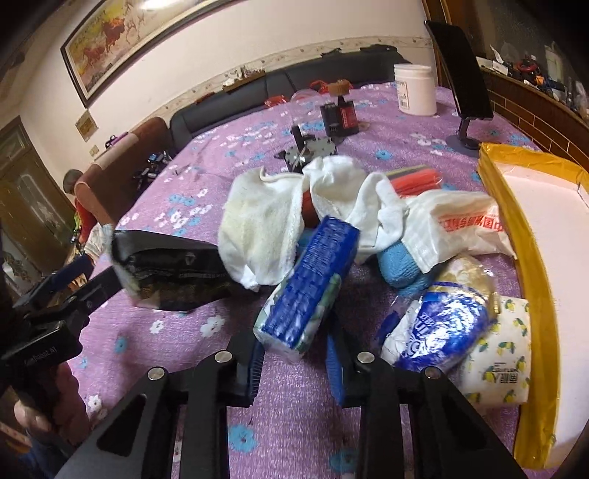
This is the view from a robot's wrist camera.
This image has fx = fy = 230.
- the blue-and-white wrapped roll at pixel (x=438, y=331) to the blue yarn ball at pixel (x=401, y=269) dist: 1.7 inches
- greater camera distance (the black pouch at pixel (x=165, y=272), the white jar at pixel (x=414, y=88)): the white jar
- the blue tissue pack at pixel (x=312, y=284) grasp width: 0.9 inches
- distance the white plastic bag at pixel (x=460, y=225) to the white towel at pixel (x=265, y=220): 5.4 inches
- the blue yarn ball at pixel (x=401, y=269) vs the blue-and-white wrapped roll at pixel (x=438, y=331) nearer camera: the blue-and-white wrapped roll
